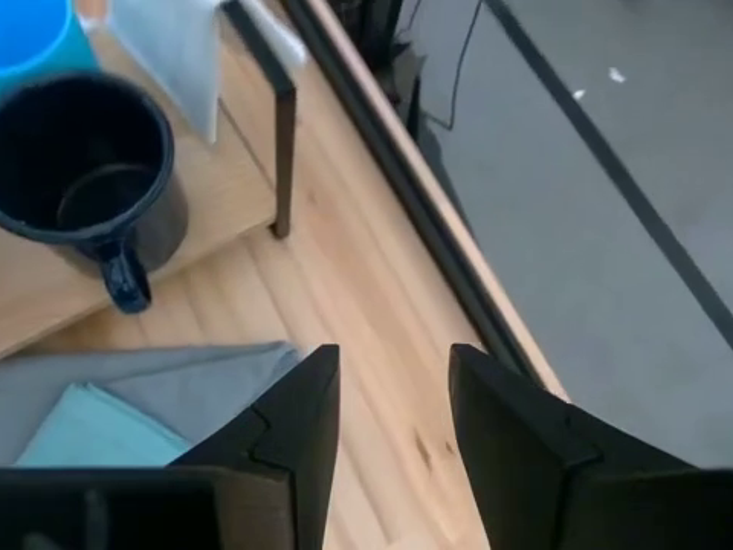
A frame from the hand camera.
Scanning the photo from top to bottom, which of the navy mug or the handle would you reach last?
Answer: the handle
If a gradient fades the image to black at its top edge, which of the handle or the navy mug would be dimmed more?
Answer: the navy mug
